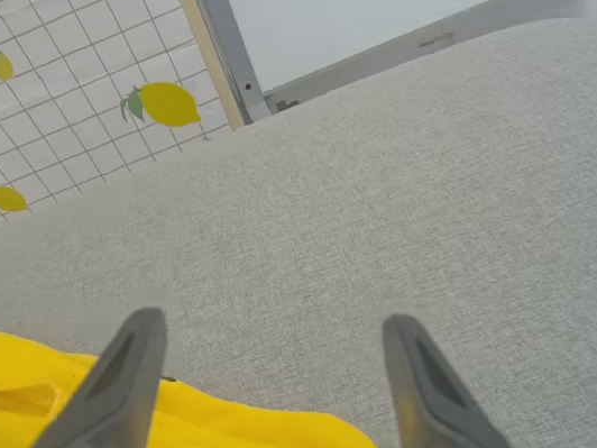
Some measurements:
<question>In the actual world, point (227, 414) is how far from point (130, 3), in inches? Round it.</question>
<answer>29 inches</answer>
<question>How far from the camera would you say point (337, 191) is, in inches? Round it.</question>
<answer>13 inches</answer>
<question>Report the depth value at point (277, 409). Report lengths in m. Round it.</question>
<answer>0.23 meters</answer>
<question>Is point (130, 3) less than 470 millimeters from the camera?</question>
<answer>no</answer>
